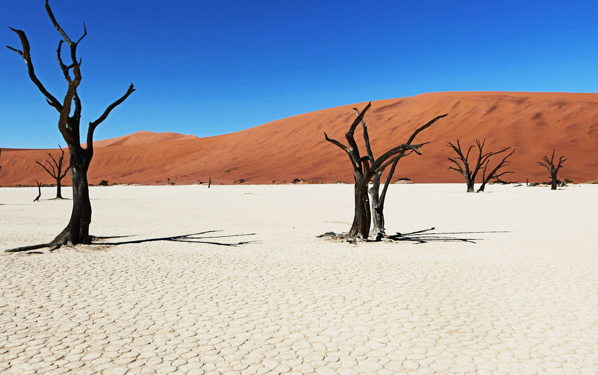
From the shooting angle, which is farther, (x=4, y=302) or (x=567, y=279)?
(x=567, y=279)

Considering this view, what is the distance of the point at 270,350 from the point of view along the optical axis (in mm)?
4125

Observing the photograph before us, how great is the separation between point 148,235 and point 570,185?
4527 cm

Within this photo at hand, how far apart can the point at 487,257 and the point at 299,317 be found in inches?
205

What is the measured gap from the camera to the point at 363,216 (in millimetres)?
10803

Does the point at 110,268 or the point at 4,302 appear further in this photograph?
the point at 110,268

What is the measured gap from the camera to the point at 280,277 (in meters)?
7.20

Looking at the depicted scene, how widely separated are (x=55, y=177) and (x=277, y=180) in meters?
38.9

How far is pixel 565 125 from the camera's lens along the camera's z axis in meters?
65.4

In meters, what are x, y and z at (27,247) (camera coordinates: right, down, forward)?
(-5.89, 1.31, 9.39)

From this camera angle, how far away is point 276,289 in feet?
21.0

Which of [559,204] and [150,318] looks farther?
[559,204]

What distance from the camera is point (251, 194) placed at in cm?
3736

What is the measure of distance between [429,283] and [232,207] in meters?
17.7

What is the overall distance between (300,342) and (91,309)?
2.84 meters

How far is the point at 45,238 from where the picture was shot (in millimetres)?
11812

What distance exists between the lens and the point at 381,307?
5499 mm

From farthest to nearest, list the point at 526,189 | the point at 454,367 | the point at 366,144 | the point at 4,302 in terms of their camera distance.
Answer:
1. the point at 526,189
2. the point at 366,144
3. the point at 4,302
4. the point at 454,367

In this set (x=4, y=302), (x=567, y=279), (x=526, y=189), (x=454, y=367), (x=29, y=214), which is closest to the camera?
(x=454, y=367)

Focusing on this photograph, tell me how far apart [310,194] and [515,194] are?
49.6 feet

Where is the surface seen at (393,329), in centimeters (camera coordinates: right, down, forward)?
(102, 154, 468)

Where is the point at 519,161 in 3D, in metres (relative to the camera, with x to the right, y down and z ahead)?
(29.23, -3.37, 57.70)

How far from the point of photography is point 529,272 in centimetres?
739
